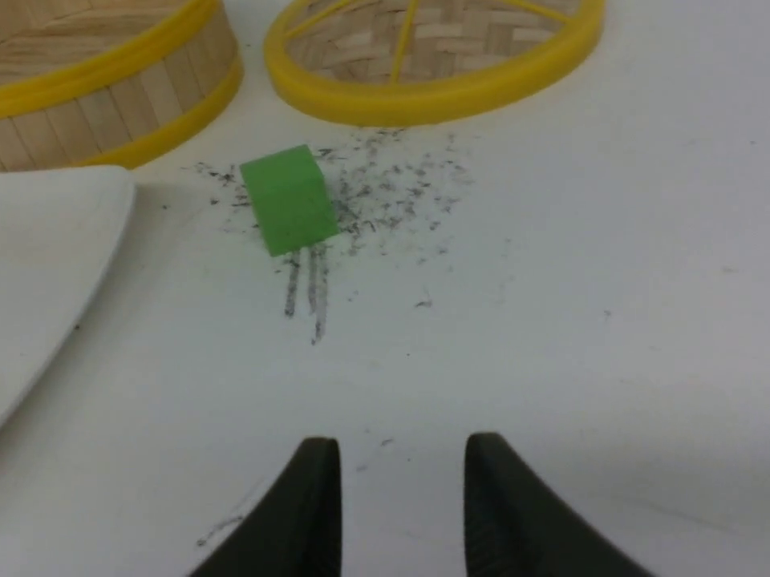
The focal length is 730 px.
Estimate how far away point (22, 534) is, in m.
0.259
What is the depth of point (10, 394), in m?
0.304
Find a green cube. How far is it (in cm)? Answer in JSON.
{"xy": [284, 179], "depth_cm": 33.5}
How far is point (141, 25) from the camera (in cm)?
52.6
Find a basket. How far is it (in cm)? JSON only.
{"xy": [23, 85], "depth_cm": 38.7}
